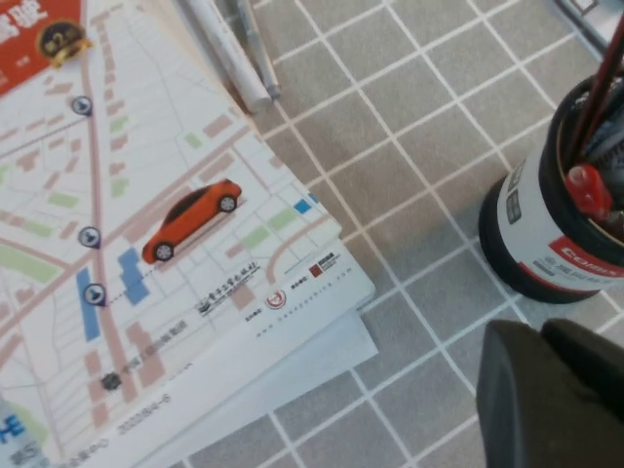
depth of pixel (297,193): 297 mm.
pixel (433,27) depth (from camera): 371 mm.
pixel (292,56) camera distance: 362 mm.
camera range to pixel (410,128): 353 mm.
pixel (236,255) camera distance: 289 mm.
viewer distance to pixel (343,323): 316 mm.
